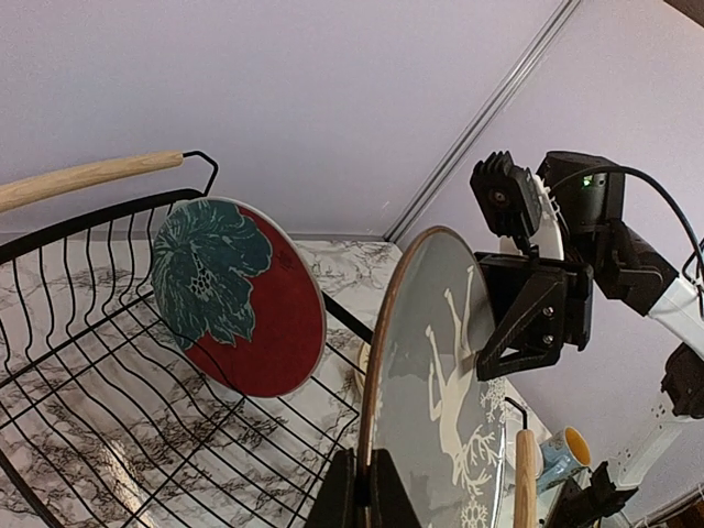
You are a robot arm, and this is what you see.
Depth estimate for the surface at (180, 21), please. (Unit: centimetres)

32.7 centimetres

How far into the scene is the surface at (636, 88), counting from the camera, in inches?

23.1 inches

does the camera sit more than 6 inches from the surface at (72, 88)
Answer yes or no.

yes

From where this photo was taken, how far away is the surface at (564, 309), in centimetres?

22.8 centimetres

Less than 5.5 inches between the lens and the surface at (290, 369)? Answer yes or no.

no

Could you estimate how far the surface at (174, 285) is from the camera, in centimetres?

37.6 centimetres

